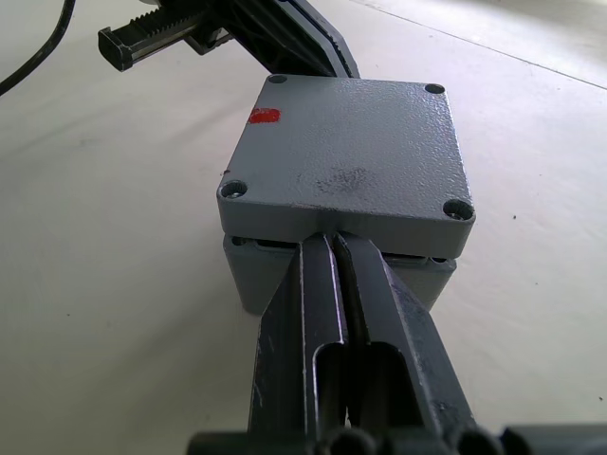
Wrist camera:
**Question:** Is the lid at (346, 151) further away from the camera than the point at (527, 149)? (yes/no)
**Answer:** No.

